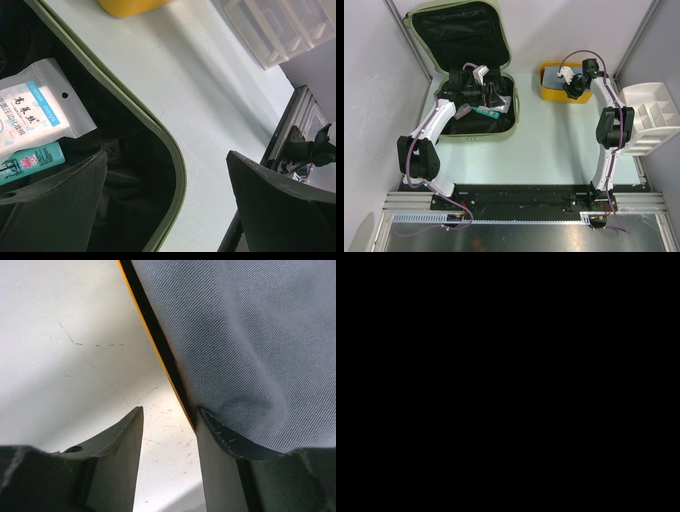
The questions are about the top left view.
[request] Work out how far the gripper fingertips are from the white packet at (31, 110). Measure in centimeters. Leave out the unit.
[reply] 19.3
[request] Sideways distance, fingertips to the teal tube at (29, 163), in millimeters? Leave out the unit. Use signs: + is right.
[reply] -180
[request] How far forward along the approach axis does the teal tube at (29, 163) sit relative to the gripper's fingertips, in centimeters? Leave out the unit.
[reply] 5.1
